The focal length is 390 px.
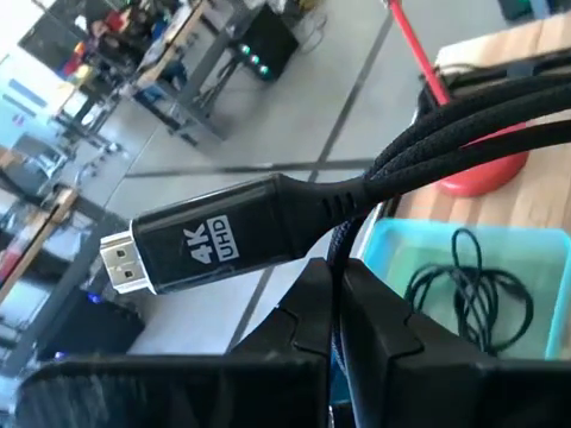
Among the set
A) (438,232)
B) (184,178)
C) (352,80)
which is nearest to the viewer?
(438,232)

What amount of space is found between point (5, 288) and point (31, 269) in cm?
39.9

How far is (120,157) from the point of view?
16.246 feet

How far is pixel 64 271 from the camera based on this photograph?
9.490 feet

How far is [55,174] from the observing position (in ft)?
14.171

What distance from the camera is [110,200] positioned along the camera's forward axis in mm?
4846

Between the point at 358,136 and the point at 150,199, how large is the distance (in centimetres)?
262.3

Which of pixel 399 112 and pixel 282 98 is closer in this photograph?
pixel 399 112

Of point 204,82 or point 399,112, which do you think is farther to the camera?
point 204,82

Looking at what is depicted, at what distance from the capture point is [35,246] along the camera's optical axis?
2.599 meters

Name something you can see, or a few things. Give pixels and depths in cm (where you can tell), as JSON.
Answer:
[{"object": "teal bin", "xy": [535, 257], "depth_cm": 46.1}, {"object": "cord", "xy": [488, 119]}]

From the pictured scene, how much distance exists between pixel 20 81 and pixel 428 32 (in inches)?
156.04

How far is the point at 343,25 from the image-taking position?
11.300 feet

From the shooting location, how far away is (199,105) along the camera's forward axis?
3.786m

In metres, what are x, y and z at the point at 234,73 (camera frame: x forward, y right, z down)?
(4.412, -0.570, -1.602)

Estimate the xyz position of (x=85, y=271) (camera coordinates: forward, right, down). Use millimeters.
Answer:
(2824, -1447, 418)

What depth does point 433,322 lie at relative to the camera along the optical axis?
6.8 centimetres

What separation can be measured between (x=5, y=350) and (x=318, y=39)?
352.6 cm
